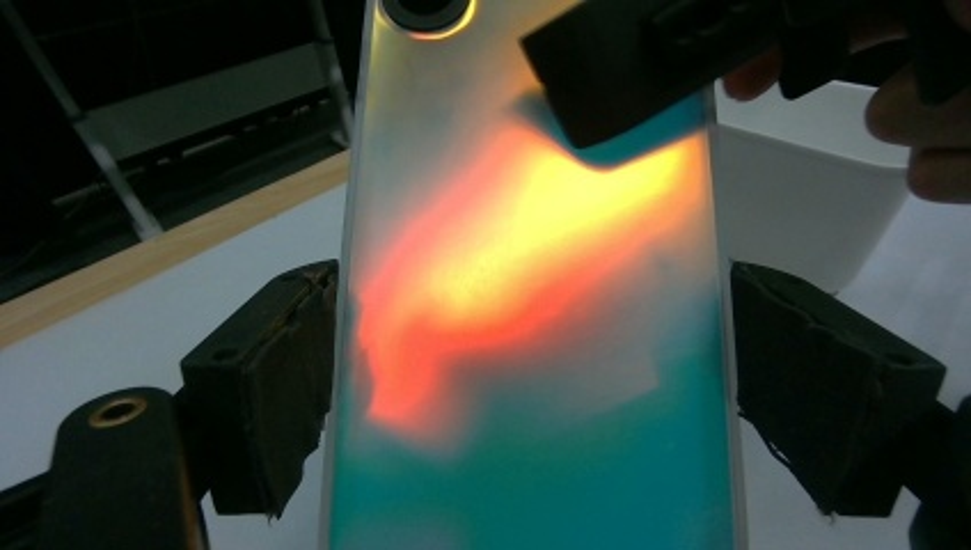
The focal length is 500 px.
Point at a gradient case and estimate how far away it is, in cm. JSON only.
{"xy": [527, 429], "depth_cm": 8.1}
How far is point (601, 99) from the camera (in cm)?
9.1
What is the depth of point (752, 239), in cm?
31.2
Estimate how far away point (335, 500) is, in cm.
7.9
